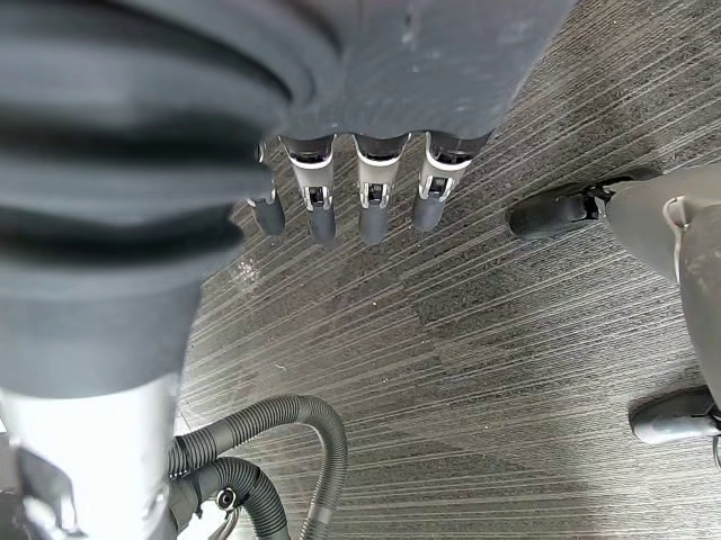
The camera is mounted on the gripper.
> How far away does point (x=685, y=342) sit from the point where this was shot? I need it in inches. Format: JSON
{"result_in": 19.1}
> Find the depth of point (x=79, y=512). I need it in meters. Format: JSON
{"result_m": 0.112}
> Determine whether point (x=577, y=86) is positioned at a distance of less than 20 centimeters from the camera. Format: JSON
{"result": false}
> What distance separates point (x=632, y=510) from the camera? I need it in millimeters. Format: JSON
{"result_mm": 576}
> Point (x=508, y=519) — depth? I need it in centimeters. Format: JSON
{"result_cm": 69.2}
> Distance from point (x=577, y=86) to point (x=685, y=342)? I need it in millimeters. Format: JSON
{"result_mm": 378}
